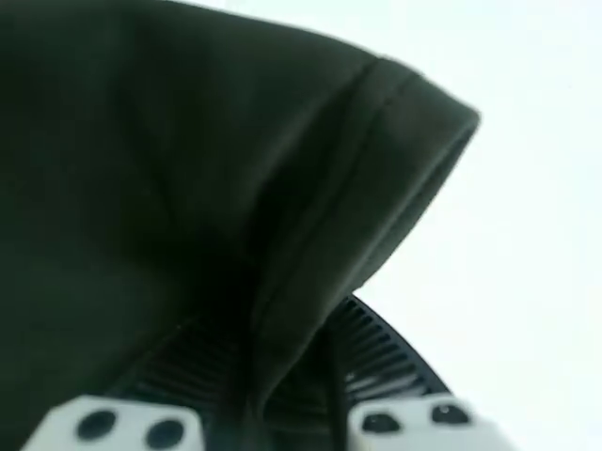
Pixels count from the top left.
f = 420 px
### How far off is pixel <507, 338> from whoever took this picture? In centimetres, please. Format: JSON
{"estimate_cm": 18.2}

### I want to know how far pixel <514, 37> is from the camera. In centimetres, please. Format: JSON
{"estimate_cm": 19.8}

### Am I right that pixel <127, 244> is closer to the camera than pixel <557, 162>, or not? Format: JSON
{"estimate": true}

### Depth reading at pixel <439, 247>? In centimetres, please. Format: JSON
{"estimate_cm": 17.4}

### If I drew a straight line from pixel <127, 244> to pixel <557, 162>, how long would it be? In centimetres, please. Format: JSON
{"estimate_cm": 19.1}

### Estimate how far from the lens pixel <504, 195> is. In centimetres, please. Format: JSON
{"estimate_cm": 18.9}

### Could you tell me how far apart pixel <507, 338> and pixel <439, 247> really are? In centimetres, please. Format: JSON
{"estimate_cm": 5.1}

